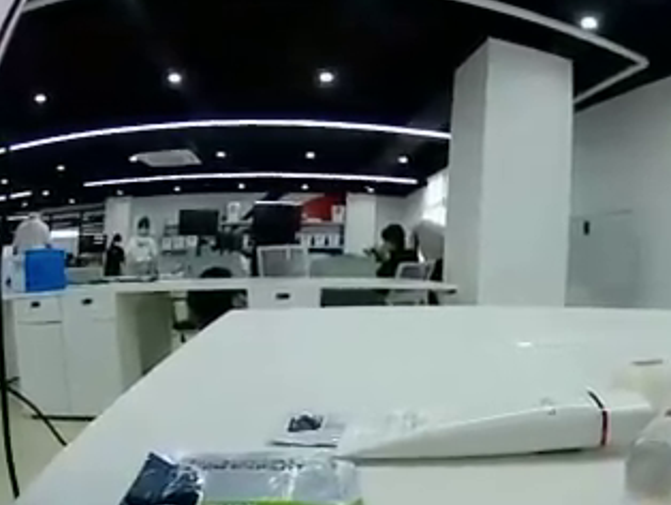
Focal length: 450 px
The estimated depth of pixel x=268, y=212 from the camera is 5.04 metres.
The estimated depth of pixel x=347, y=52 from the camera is 3.63 metres.
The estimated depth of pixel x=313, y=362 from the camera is 0.48 metres.
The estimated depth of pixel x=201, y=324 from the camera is 3.25 metres.
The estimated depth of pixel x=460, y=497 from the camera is 0.18 metres.
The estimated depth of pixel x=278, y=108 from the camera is 4.82 metres.
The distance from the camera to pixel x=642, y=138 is 2.90 metres.
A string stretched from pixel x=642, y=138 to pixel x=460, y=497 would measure 3.71 metres.
